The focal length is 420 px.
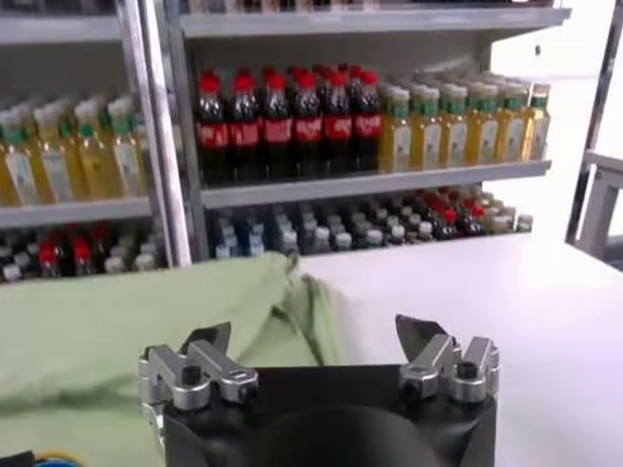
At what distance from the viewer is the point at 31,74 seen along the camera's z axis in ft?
3.636

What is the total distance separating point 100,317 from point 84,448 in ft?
0.467

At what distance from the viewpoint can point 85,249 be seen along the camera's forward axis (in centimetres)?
96.6

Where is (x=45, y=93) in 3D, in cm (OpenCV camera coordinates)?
(-72.9, -38.3, 113.5)

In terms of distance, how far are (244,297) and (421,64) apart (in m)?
1.172

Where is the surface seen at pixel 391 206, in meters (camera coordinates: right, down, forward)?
(0.237, -0.081, 1.257)

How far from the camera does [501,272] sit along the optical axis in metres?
0.428

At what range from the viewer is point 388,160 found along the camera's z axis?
1035mm

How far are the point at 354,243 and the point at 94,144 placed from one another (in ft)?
2.140

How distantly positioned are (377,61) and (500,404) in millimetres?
1196

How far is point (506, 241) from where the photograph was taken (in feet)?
1.611

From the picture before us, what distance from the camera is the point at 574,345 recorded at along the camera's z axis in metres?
0.319

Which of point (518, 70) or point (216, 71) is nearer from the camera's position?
point (216, 71)

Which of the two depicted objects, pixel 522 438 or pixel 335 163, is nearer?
pixel 522 438

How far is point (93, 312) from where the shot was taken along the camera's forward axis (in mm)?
373

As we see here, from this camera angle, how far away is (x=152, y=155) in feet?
2.628

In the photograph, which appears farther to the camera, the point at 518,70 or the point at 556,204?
the point at 556,204
